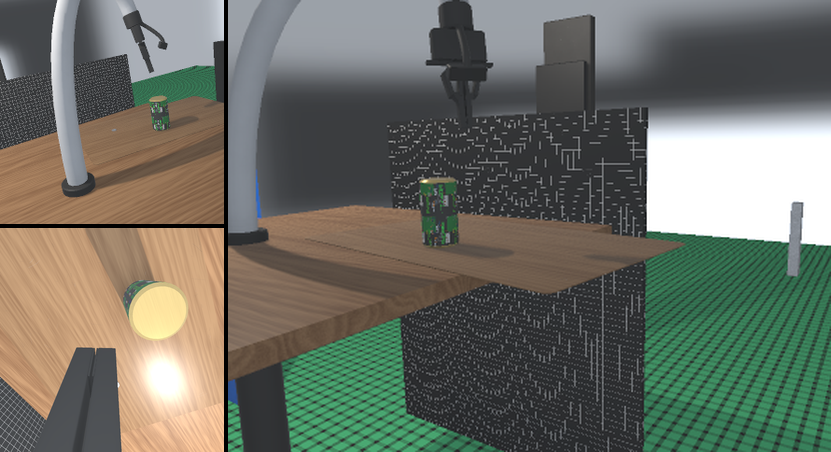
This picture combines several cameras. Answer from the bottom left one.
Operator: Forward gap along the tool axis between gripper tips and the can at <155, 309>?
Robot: About 91 millimeters along the axis.
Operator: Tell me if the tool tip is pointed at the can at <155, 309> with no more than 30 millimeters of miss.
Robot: No
